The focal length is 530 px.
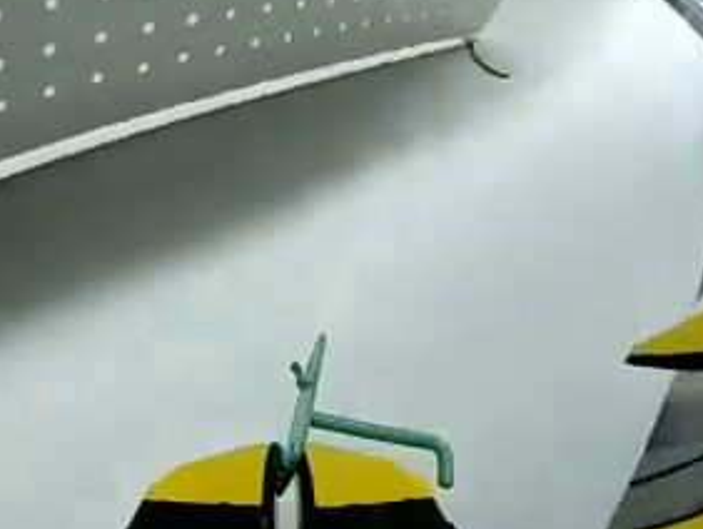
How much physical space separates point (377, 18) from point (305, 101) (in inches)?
3.34

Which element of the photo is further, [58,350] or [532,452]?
[532,452]

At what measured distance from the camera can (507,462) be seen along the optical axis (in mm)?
272

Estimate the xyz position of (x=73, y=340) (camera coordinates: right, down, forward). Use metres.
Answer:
(-0.121, 0.037, 0.210)

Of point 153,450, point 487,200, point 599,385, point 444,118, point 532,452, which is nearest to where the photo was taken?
point 153,450

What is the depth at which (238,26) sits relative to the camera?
0.27 m

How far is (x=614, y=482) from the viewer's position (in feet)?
0.97

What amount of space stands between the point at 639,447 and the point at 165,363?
0.32 meters

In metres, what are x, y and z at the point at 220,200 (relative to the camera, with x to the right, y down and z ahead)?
(-0.072, -0.035, 0.283)

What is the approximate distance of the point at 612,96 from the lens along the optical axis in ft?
2.03

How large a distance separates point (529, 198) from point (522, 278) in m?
0.09

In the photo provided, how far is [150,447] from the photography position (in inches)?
7.99

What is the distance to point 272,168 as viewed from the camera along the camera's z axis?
1.017ft

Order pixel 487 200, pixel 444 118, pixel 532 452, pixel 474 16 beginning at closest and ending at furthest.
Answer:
pixel 532 452 < pixel 487 200 < pixel 444 118 < pixel 474 16

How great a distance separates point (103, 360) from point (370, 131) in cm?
24.0

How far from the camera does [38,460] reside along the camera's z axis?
17.8cm

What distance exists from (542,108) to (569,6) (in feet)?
1.42

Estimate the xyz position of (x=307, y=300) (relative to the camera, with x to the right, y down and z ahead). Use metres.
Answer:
(-0.022, 0.019, 0.274)

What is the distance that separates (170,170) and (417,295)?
15.7 centimetres

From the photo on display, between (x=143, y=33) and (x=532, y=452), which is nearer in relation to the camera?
(x=143, y=33)

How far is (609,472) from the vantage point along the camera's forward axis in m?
0.30

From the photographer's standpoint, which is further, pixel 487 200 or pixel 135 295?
pixel 487 200

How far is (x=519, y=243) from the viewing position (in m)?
0.37
